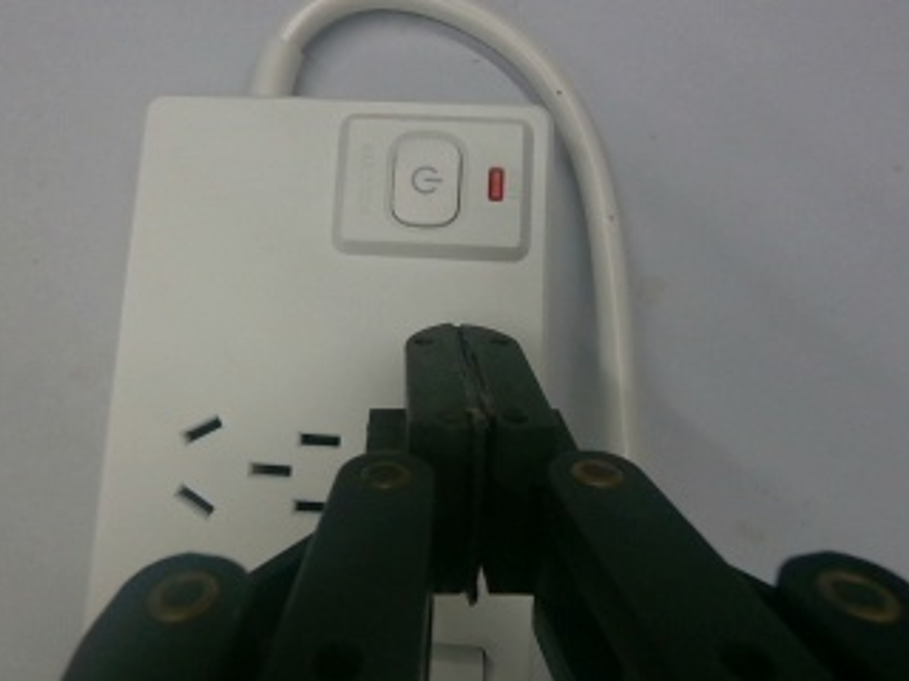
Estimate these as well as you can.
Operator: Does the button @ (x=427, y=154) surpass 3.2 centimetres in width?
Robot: No.
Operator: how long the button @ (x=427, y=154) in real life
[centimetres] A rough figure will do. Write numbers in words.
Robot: Two centimetres.
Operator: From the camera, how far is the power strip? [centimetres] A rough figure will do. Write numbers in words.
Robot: Twelve centimetres.
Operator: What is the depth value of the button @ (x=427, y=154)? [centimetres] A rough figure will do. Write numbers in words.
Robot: Twelve centimetres.
